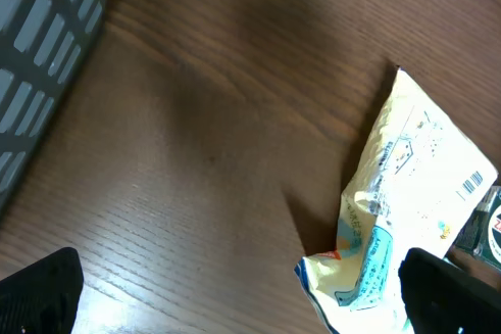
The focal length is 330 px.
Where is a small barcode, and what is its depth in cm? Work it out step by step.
Location: (472, 182)
Edges: (459, 195), (480, 174)
Span in the image = sqrt((480 - 459)^2 + (195 - 174)^2) = 30 px
Actual span: about 2.5 cm
Depth = focal length * actual span / span in the image = 330 * 2.5 / 30 = 27.5 cm
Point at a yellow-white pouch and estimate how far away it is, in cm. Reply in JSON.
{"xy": [424, 177], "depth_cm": 24.9}
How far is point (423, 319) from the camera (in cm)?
8.0
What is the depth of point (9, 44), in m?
0.13
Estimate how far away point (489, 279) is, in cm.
30.4
